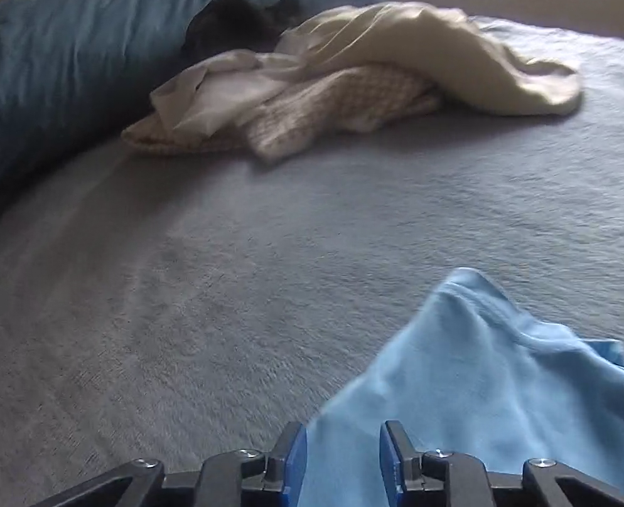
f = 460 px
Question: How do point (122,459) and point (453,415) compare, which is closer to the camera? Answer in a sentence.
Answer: Of point (122,459) and point (453,415), the camera is closer to point (453,415).

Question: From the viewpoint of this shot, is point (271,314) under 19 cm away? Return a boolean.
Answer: False

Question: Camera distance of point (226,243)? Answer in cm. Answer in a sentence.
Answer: As far as I can tell, point (226,243) is 36.4 cm from the camera.

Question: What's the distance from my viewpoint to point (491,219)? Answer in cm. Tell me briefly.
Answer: Point (491,219) is at a depth of 31.5 cm.

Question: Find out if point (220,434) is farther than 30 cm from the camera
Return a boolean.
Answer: False

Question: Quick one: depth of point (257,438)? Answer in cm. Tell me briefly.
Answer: Point (257,438) appears at a camera distance of 22.0 cm.

